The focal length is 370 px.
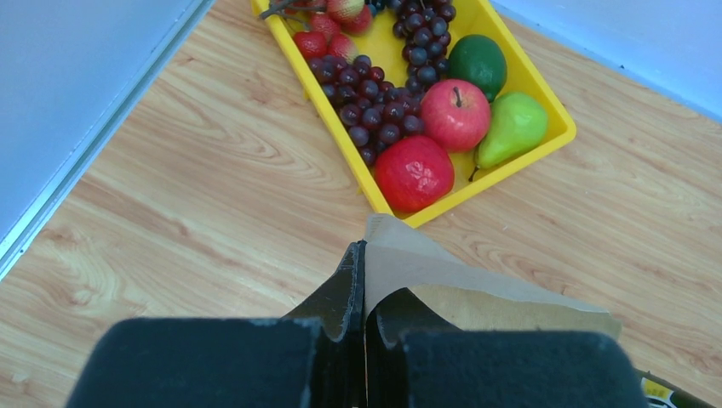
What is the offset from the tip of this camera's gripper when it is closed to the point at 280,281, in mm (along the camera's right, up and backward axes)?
(-85, -56, -214)

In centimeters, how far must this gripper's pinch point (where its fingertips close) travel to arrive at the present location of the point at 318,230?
24.0

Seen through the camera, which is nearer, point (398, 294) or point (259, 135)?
point (398, 294)

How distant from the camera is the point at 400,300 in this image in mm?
88

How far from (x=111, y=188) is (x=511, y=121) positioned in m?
0.411

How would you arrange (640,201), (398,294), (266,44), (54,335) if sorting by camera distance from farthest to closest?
(640,201)
(266,44)
(54,335)
(398,294)

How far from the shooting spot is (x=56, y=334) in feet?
1.048

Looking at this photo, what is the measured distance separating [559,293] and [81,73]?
0.551m

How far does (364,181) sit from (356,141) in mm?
41

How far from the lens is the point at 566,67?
19.86 inches

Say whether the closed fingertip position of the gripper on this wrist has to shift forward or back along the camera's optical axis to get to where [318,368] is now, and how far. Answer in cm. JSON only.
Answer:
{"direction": "back", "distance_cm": 11.4}

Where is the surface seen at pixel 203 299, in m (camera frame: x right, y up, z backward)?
(-0.156, -0.088, -0.347)

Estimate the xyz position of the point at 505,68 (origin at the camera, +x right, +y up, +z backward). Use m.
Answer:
(0.154, 0.156, -0.411)

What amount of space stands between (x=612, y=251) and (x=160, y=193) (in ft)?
1.675

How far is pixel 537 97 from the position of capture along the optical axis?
1.357 feet

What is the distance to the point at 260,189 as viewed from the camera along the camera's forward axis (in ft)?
1.266

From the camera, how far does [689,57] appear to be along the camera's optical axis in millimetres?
491

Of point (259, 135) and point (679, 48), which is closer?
point (259, 135)

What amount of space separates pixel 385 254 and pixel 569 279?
1.217 ft

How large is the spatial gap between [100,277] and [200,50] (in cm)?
26.4

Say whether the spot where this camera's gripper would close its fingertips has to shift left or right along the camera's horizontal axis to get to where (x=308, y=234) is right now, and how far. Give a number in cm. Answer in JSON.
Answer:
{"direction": "left", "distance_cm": 6.0}

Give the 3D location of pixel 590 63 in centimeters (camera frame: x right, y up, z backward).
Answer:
(31.4, 20.3, -51.4)

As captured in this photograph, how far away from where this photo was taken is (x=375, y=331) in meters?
0.069

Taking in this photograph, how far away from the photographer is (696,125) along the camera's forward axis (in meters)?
0.515

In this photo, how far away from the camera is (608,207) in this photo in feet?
1.484

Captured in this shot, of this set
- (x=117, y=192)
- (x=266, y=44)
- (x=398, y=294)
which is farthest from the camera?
(x=266, y=44)

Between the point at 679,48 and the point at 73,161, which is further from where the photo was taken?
the point at 679,48
